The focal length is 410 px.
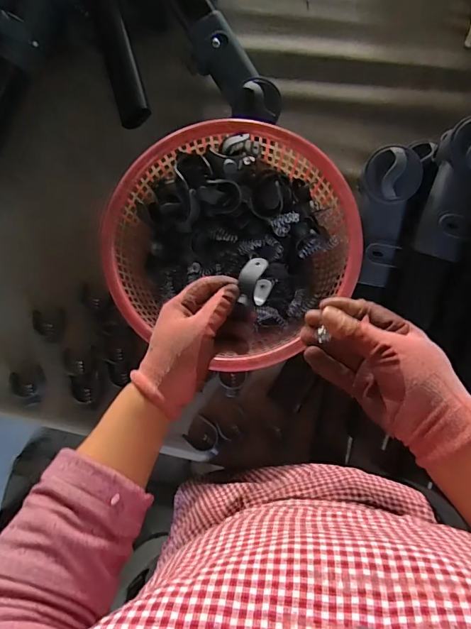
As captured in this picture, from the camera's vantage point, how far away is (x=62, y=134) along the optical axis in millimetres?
567

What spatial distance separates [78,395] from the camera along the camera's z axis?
1.838 ft

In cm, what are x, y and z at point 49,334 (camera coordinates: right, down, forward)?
(-25.8, 2.8, 57.2)

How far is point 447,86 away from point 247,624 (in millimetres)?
708

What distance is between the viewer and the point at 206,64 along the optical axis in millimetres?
547

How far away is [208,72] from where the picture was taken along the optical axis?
0.55 metres

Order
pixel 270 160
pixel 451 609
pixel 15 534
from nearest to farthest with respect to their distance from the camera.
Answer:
pixel 451 609 → pixel 15 534 → pixel 270 160

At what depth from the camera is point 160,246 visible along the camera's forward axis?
1.772ft

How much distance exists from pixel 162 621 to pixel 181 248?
419 millimetres

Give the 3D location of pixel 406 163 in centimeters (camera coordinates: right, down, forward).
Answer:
(19.7, -17.3, 47.3)

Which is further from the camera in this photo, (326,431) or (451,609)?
(326,431)

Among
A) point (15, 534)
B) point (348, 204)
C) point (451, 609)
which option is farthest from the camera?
point (348, 204)

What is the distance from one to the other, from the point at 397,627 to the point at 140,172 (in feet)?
1.61

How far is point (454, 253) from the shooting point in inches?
18.54

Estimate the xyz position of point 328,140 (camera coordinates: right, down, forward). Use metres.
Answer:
(0.135, -0.250, 0.595)

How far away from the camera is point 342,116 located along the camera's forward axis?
598 mm

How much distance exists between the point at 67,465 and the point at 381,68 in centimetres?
66.6

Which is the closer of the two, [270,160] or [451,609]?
[451,609]

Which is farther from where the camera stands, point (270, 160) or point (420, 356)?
point (270, 160)

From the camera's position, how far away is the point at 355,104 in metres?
0.60

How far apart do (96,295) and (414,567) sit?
50.0cm

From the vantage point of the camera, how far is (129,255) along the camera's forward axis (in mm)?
530

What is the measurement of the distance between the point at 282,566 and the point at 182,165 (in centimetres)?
46.4
